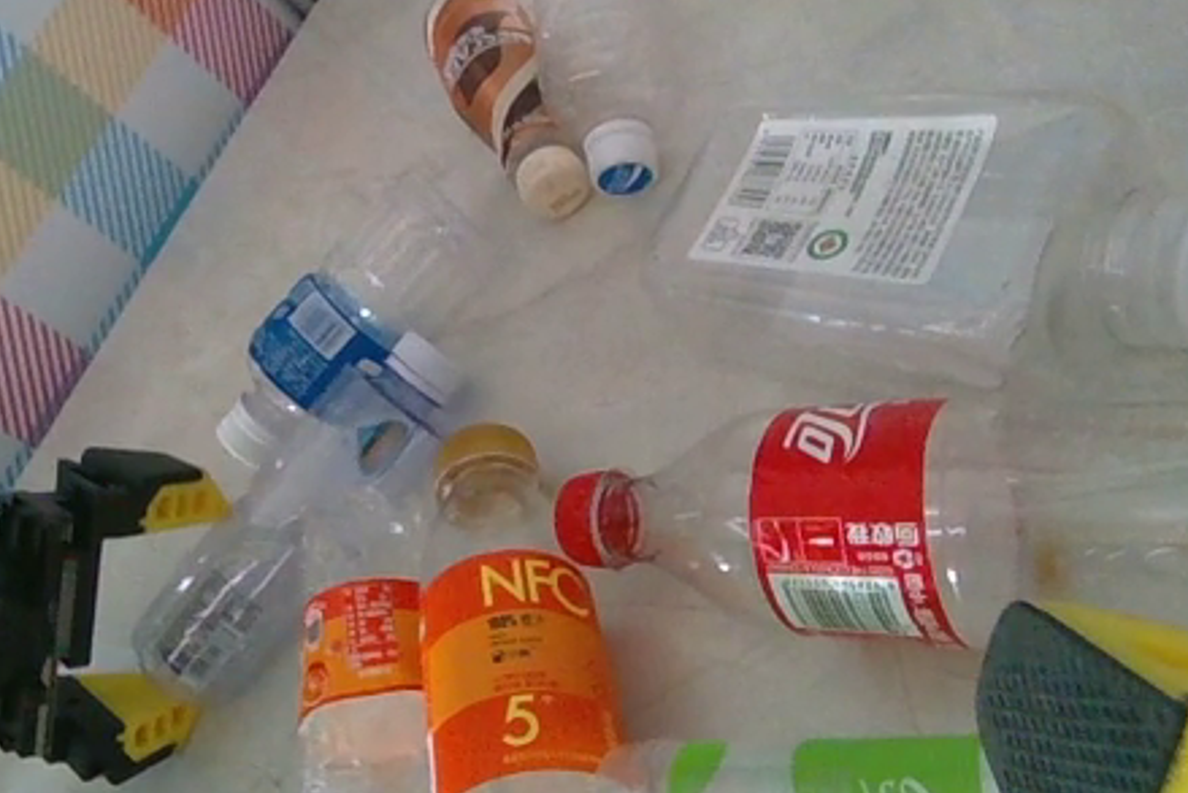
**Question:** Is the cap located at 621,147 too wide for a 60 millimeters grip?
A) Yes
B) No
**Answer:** B

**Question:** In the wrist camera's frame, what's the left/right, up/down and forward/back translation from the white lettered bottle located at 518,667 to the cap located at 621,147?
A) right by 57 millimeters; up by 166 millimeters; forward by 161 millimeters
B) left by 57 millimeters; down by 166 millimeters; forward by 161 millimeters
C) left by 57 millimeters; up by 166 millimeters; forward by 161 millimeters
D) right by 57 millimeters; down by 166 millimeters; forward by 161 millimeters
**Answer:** A

